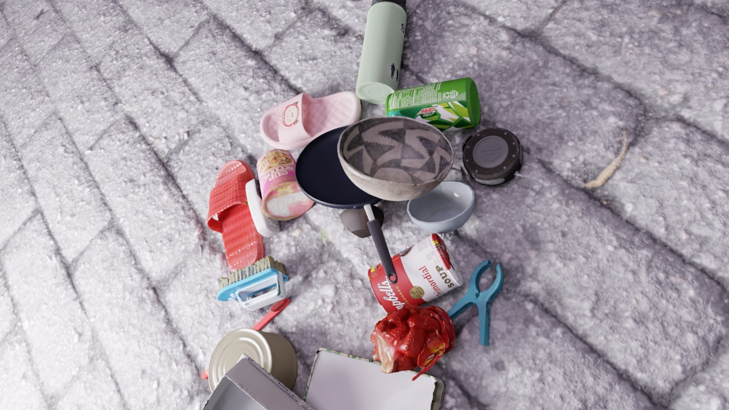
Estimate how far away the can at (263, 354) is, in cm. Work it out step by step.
Edge pixels: (209, 362), (297, 361)
Physical size ≈ 14.5 cm
Apparent size = √((297 − 209)² + (362 − 361)²) = 88 px
Focal length ≈ 520 px
Distance from the camera = focal length × physical size / apparent size = 520 × 14.5 / 88 = 85.7 cm
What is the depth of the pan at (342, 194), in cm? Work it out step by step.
Edge pixels: (323, 133), (392, 283)
Physical size ≈ 27.0 cm
Apparent size = √((392 − 323)² + (283 − 133)²) = 165 px
Distance from the camera = focal length × physical size / apparent size = 520 × 27.0 / 165 = 85.1 cm
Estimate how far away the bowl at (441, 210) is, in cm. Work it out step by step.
Edge pixels: (406, 206), (474, 206)
Physical size ≈ 10.6 cm
Apparent size = 474 − 406 = 68 px
Distance from the camera = focal length × physical size / apparent size = 520 × 10.6 / 68 = 81.1 cm
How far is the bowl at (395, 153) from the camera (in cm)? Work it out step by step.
Edge pixels: (337, 155), (453, 155)
Physical size ≈ 18.0 cm
Apparent size = 453 − 337 = 116 px
Distance from the camera = focal length × physical size / apparent size = 520 × 18.0 / 116 = 80.7 cm
